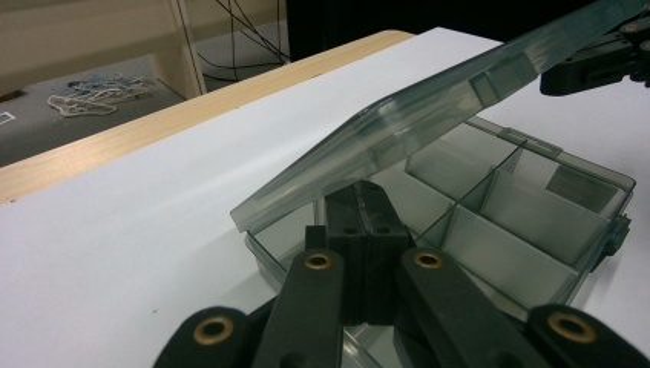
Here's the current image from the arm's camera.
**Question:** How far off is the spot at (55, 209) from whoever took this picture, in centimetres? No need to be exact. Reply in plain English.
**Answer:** The scene depth at the spot at (55, 209) is 24 centimeters.

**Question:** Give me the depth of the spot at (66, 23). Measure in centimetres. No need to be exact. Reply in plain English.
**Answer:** The camera is separated from the spot at (66, 23) by 118 centimeters.

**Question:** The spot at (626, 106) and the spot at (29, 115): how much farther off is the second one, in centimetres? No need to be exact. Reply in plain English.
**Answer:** The camera's distance to the spot at (29, 115) is greater than its distance to the spot at (626, 106) by 131 centimeters.

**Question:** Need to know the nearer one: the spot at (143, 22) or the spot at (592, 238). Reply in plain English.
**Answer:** Comparing how far the spot at (143, 22) and the spot at (592, 238) are from the camera, the nearer is the spot at (592, 238).

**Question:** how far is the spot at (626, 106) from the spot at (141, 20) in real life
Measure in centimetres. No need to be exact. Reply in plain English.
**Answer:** The spot at (141, 20) and the spot at (626, 106) are 158 centimeters apart.

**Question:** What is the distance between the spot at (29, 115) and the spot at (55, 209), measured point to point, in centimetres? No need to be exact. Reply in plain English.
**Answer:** Measured point to point, the spot at (29, 115) and the spot at (55, 209) are 196 centimeters apart.

